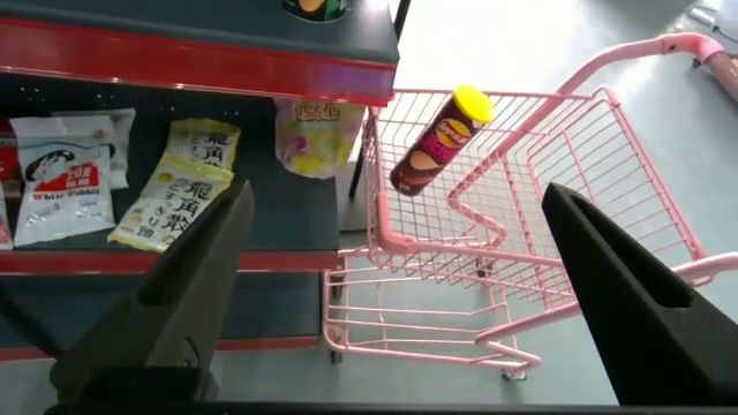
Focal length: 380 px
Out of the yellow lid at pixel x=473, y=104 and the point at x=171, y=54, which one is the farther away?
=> The yellow lid at pixel x=473, y=104 is further.
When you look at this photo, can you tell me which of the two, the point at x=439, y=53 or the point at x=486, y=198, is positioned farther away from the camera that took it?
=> The point at x=439, y=53 is the farther one.
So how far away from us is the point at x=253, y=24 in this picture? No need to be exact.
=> Roughly 0.32 m.
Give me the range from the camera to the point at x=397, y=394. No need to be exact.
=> Somewhere near 1.06 m.
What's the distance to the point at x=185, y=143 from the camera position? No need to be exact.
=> It's roughly 0.72 m from the lens.
